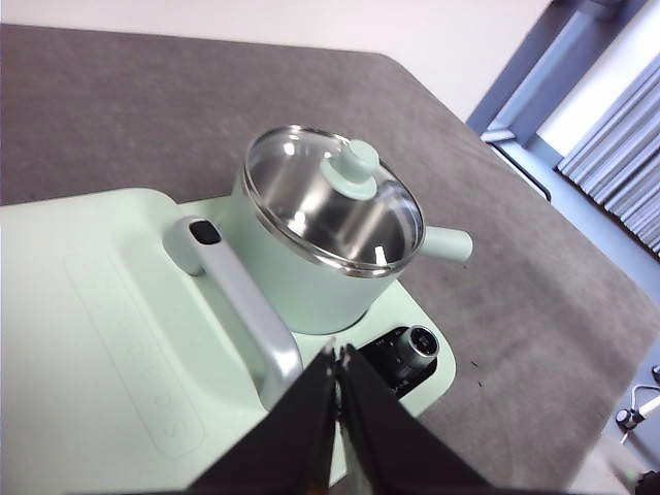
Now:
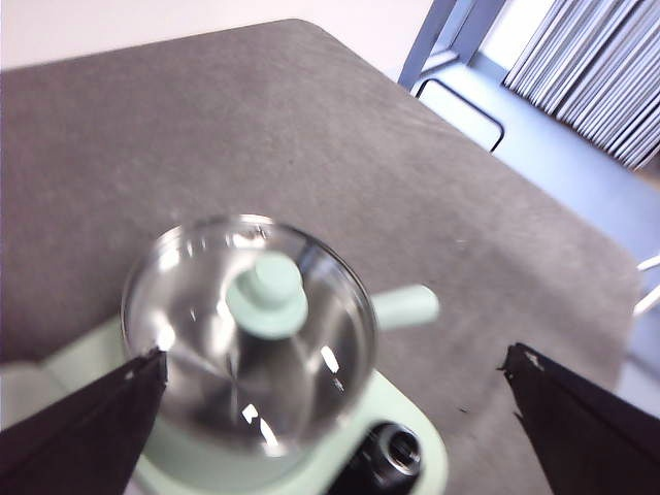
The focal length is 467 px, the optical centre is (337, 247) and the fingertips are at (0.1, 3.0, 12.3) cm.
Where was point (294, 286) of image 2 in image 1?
[373, 165]
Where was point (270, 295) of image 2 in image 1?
[356, 164]
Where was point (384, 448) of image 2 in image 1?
[407, 336]
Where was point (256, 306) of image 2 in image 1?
[342, 174]
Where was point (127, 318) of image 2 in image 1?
[250, 164]
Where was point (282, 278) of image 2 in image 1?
[366, 156]
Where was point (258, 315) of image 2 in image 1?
[342, 179]
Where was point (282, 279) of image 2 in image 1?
[366, 157]
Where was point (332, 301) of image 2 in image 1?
[391, 207]
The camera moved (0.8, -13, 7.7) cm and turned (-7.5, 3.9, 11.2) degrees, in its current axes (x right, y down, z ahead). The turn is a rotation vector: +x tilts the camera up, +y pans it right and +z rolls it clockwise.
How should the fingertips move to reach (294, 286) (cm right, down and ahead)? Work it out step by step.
In image 1: (373, 165)
Lens distortion: small
Without the rotation = (373, 165) rotated by (7.5, -3.9, -11.2) degrees = (319, 98)
Parallax in y = 98 - 286 = -188 px
Pixels from centre = 98 - 247 = -149 px
Depth = (focal length * move down - pixels from centre * move ahead) / parallax = (467 * (-13) - (-149) * 7.7) / (-188) = (-6071 - (-1147.3)) / (-188) = -4923.7 / (-188) = 26.2 cm
Right of the camera = (x - centre x) * depth / focal length = (294 - 337) * 26.2 / 467 = -2.4 cm
Down from the camera = (y - centre y) * depth / focal length = (286 - 247) * 26.2 / 467 = 2.2 cm
From the fingertips = (right, down, depth) - fingertips = (-2.4, 2.2, 26.2) - (0.1, 3.0, 12.3) = (-2.5, -0.8, 13.9) cm
Between the fingers? no
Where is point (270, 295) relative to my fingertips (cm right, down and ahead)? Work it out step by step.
In image 1: (356, 164)
Lens distortion: small
Without the rotation = (356, 164) rotated by (7.5, -3.9, -11.2) degrees = (301, 100)
Parallax in y = 100 - 295 = -195 px
Pixels from centre = 100 - 247 = -147 px
Depth = (focal length * move down - pixels from centre * move ahead) / parallax = (467 * (-13) - (-147) * 7.7) / (-195) = (-6071 - (-1131.9)) / (-195) = -4939.1 / (-195) = 25.3 cm
Right of the camera = (x - centre x) * depth / focal length = (270 - 337) * 25.3 / 467 = -3.6 cm
Down from the camera = (y - centre y) * depth / focal length = (295 - 247) * 25.3 / 467 = 2.6 cm
From the fingertips = (right, down, depth) - fingertips = (-3.6, 2.6, 25.3) - (0.1, 3.0, 12.3) = (-3.7, -0.4, 13.0) cm
Between the fingers? no
